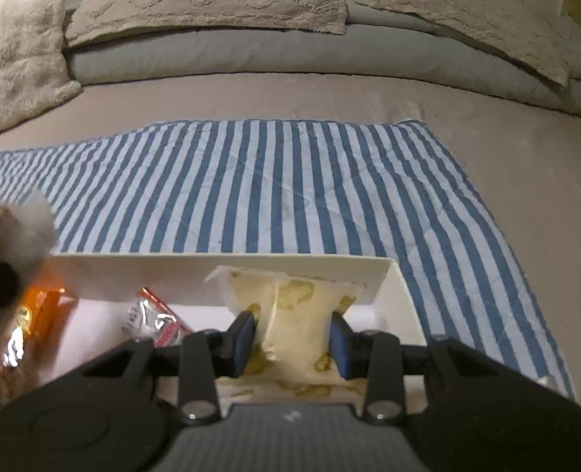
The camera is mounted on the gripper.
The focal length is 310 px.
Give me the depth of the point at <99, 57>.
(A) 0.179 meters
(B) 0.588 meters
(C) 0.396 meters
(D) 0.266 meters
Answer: (B)
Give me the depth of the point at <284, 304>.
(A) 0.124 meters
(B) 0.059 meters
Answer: (A)
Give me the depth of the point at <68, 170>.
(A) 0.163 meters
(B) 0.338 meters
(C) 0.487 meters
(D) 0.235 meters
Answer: (B)
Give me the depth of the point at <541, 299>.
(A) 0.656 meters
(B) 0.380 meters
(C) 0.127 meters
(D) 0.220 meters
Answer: (D)
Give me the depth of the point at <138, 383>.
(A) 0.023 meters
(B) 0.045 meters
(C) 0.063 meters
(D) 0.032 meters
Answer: (C)
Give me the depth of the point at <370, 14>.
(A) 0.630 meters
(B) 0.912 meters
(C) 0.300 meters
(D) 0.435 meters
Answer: (A)
